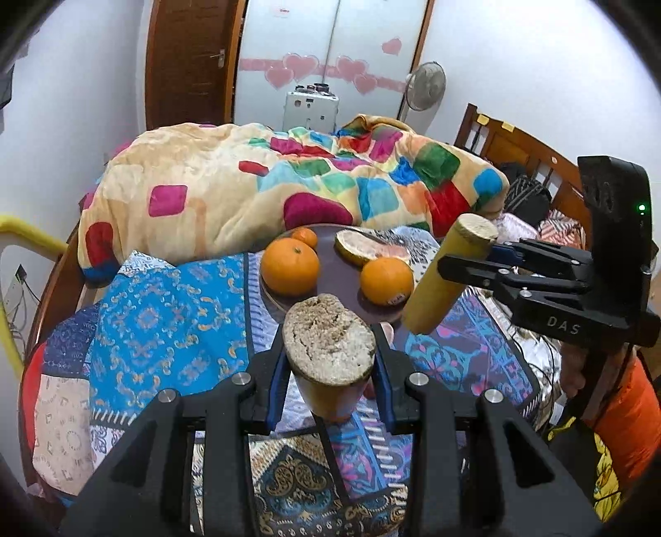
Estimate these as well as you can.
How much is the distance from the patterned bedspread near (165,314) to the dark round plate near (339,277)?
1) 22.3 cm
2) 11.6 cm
1
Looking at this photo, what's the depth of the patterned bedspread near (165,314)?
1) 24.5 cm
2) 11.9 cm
1
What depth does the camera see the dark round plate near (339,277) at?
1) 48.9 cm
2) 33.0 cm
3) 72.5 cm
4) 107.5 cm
2
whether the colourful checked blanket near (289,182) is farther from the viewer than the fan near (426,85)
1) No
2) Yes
1
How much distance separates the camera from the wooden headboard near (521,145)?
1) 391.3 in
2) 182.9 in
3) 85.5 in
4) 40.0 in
4
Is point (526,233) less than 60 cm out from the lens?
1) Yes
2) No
2
